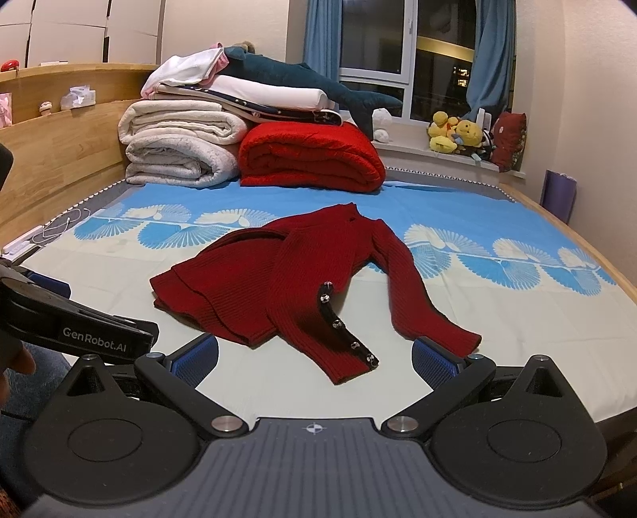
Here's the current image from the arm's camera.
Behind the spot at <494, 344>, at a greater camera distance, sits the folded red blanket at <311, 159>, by 64 cm.
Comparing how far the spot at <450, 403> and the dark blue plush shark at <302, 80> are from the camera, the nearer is the spot at <450, 403>.
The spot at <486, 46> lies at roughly 153 cm from the camera.
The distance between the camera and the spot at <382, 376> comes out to 38 cm.
